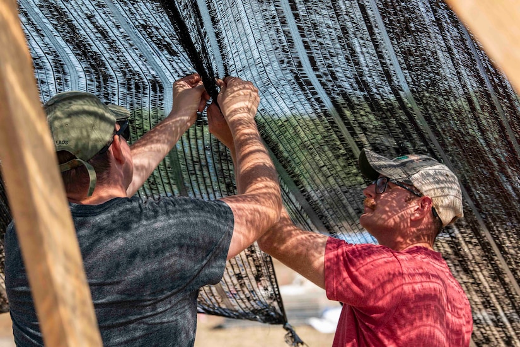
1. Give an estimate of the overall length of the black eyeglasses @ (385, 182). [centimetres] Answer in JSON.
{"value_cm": 18}
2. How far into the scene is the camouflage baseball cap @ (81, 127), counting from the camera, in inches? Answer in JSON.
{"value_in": 63}
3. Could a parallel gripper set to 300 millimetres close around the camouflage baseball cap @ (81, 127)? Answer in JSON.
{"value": true}
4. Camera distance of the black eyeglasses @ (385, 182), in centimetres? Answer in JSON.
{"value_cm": 213}
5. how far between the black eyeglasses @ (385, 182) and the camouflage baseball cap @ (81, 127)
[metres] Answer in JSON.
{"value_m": 0.84}
